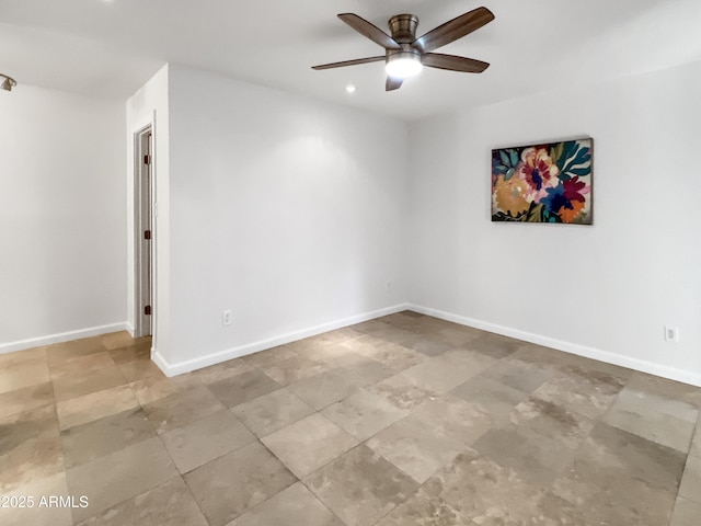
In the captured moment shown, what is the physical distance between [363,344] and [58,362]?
9.17 feet

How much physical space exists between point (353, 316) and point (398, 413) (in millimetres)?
2073

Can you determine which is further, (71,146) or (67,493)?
(71,146)

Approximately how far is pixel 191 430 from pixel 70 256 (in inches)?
107

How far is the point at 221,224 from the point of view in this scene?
3.37 metres

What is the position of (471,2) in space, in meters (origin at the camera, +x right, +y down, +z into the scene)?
(0.67, -1.44, 2.12)

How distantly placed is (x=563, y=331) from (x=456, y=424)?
1976 millimetres

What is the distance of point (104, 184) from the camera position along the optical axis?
161 inches

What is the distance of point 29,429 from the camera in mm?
2375

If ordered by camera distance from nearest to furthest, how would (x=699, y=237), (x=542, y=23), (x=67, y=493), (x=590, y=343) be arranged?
(x=67, y=493) < (x=542, y=23) < (x=699, y=237) < (x=590, y=343)

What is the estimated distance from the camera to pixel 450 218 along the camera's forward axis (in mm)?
4684

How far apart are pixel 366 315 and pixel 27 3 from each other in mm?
3918

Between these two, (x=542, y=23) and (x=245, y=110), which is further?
(x=245, y=110)

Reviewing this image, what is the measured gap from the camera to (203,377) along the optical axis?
3127 mm

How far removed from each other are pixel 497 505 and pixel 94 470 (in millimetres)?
2041

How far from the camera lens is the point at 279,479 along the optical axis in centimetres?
196

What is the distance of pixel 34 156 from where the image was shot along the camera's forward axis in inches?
145

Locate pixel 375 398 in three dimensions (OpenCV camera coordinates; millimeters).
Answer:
(182, 999, 2822)

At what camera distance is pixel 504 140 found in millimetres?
4090

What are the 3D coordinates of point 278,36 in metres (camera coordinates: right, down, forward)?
(-0.48, -1.51, 2.54)

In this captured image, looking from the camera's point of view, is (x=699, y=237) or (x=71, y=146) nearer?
(x=699, y=237)

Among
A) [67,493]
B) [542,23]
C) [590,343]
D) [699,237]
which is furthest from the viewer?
[590,343]

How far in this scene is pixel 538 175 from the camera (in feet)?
12.5
